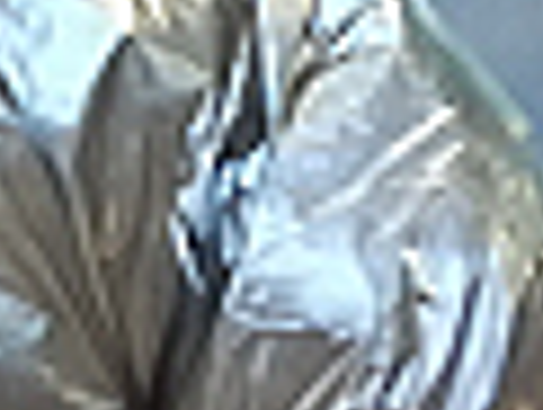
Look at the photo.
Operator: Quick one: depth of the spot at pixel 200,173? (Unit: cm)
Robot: About 12.9 cm.
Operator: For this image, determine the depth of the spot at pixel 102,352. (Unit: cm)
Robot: About 12.3 cm.
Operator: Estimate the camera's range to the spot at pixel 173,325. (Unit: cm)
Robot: About 12.8 cm.
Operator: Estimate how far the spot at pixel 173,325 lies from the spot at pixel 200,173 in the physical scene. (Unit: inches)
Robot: About 1.0 in.
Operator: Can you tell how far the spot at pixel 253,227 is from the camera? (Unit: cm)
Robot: About 12.5 cm.
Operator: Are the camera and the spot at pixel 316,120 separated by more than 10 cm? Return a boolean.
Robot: True
